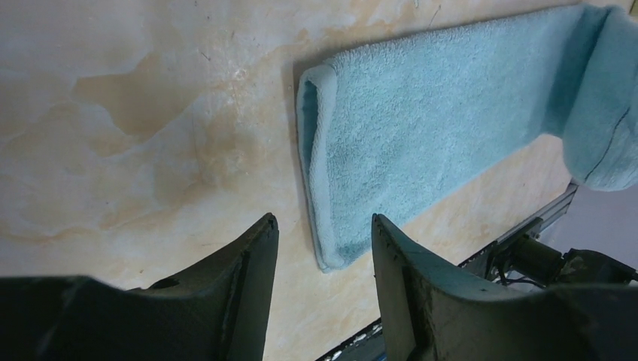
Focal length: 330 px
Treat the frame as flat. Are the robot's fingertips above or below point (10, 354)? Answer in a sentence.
The robot's fingertips appear above point (10, 354) in the frame.

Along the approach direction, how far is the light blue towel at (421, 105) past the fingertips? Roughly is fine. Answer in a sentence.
Counting only the direction the gripper points, the light blue towel at (421, 105) is ahead of the jaw tips by 109 mm.

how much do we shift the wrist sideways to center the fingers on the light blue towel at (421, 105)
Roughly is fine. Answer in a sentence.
The lateral shift required before the jaws line up with the light blue towel at (421, 105) is 69 mm right.

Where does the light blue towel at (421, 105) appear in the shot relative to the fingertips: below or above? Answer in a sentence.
The light blue towel at (421, 105) appears above the fingertips in the shot.

